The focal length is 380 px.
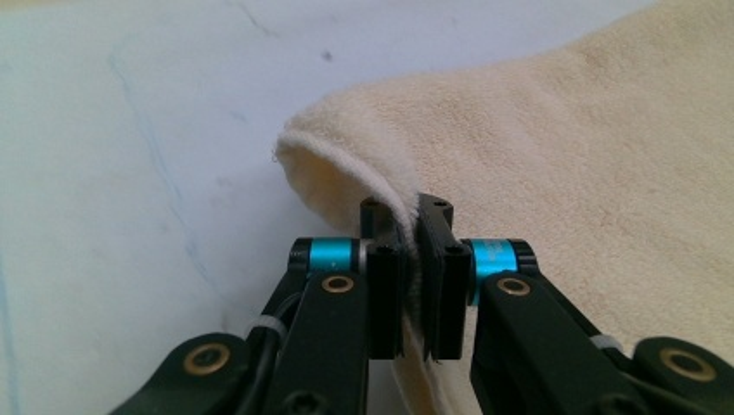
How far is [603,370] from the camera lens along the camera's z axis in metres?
0.051

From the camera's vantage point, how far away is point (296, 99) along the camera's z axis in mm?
171

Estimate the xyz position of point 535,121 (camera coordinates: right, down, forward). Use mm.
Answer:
(78, -40, 173)

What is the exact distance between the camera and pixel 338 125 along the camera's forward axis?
11.3cm

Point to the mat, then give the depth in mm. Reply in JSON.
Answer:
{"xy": [130, 173], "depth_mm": 140}

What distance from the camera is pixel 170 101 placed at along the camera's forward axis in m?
0.162

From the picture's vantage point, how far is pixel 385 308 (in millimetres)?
81

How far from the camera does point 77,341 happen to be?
0.352 ft

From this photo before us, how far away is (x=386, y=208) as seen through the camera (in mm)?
97

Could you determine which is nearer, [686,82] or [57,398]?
[57,398]

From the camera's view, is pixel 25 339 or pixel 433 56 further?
pixel 433 56

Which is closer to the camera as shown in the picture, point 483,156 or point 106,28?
point 483,156

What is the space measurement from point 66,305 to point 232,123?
3.43 inches

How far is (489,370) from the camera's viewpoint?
0.236ft

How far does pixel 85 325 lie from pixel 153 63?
0.402 feet

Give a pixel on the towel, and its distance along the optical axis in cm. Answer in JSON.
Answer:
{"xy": [554, 173], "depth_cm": 15.9}

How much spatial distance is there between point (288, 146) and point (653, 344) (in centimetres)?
9.4

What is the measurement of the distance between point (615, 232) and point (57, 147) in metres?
0.214

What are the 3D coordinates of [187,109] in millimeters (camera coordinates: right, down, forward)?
(-77, -42, 161)
